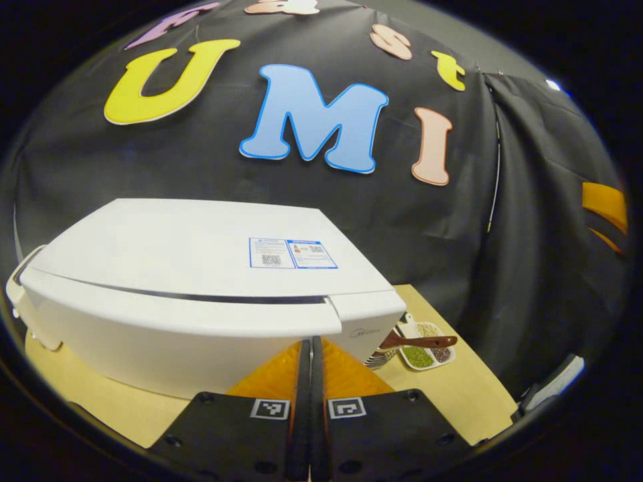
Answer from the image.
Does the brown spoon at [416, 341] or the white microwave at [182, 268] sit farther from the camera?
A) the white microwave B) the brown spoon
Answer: B) the brown spoon
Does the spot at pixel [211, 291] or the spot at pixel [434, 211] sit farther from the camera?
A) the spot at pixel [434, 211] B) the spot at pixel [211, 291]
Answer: A) the spot at pixel [434, 211]
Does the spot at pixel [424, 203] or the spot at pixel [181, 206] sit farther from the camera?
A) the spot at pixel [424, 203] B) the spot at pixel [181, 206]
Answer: A) the spot at pixel [424, 203]
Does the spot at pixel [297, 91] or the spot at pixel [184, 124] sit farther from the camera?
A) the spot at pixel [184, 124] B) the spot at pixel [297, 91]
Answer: B) the spot at pixel [297, 91]
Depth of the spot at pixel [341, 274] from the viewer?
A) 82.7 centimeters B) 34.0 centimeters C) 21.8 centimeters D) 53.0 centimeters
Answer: C) 21.8 centimeters
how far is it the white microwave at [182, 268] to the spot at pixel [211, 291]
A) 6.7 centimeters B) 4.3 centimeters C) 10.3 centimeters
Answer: B) 4.3 centimeters
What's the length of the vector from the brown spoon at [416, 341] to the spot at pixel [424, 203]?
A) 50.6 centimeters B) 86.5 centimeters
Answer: A) 50.6 centimeters
